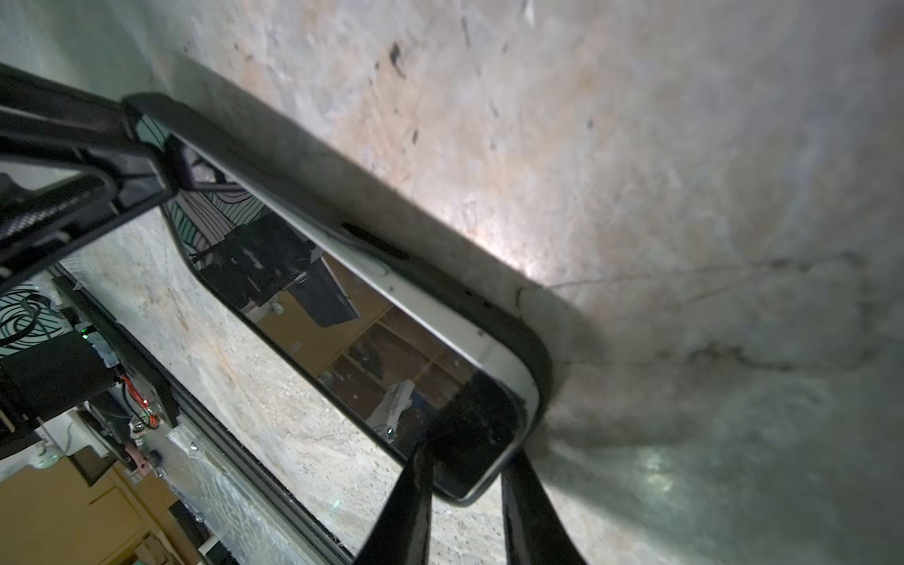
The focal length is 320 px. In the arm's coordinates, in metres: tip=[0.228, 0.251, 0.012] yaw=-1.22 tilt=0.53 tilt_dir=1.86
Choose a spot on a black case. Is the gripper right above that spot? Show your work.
Black case: pixel (540, 357)
Going straight down, the gripper lands at: (461, 460)
Offset right in the picture: about 0.019 m
Offset up in the picture: about 0.039 m
Picture right, in the arm's axes = (cos(yaw), sin(yaw)) = (cos(-1.22), sin(-1.22)) = (0.344, -0.939)
Picture up, in the arm's axes = (-sin(yaw), cos(yaw)) = (0.939, 0.344)
Move = offset right * picture right + offset up * picture up = 0.019 * (0.344, -0.939) + 0.039 * (0.939, 0.344) = (0.043, -0.004) m
Target = tip + move = (0.228, 0.251) + (0.043, -0.004) = (0.271, 0.247) m
Distance to move = sqrt(0.043^2 + (-0.004)^2) = 0.043 m
Lined up (within 0.02 m)? 0.043 >= 0.02, so no
